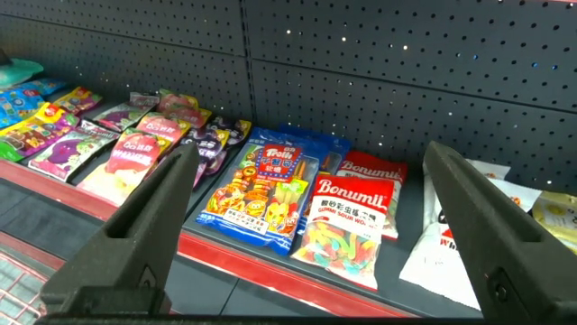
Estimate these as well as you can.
[request] If the robot clears objects from left to right in the image, which does it pick first, the red gummy pack at pixel x=352, y=199 or the blue gummy pack at pixel x=255, y=206?
[reply] the blue gummy pack
[request] Someone faces the lens and wants the red gummy pack at pixel x=352, y=199. Starting from the blue gummy pack at pixel x=255, y=206, which way should they reach, their right or left?
[reply] left
